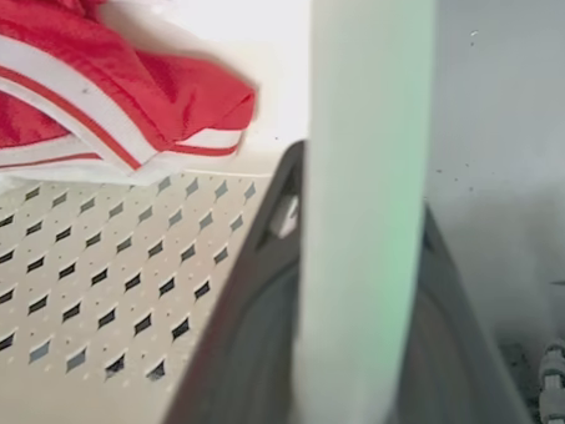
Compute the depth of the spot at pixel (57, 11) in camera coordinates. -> 22.9 cm, roughly.
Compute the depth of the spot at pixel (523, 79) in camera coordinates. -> 39.9 cm, roughly.
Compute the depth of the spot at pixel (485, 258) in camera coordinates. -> 47.3 cm, roughly.
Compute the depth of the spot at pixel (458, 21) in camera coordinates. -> 39.4 cm, roughly.
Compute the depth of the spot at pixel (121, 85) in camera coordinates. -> 23.8 cm, roughly.
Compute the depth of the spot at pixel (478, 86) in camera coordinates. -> 41.1 cm, roughly.
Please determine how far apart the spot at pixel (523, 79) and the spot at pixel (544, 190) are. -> About 8.4 cm, straight-line.
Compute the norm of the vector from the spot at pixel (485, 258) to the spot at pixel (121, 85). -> approx 33.0 cm
